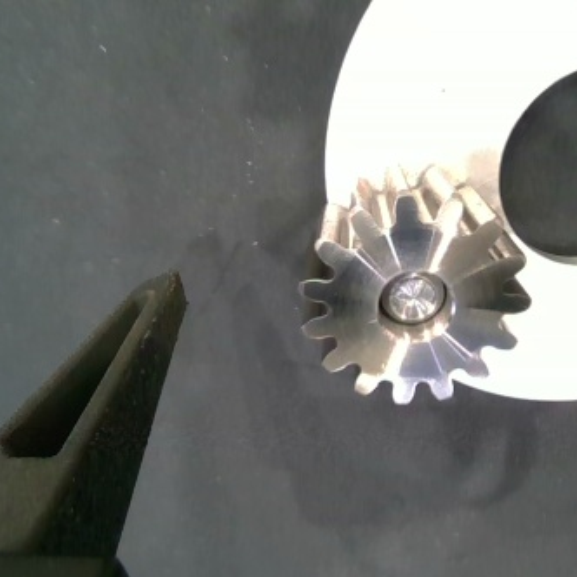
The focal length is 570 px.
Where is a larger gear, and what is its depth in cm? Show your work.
Pixel: (412, 285)
Edges: (386, 379), (451, 184)
Apparent size = sqrt((451 - 386)**2 + (379 - 184)**2) = 206 px
Actual size ~ 4.5 cm
Depth = focal length * actual size / apparent size = 570 * 4.5 / 206 = 12.5 cm
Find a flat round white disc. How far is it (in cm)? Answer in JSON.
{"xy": [435, 120], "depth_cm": 14.1}
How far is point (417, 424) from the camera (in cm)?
18.6
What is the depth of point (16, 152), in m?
0.147
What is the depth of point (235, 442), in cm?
18.8
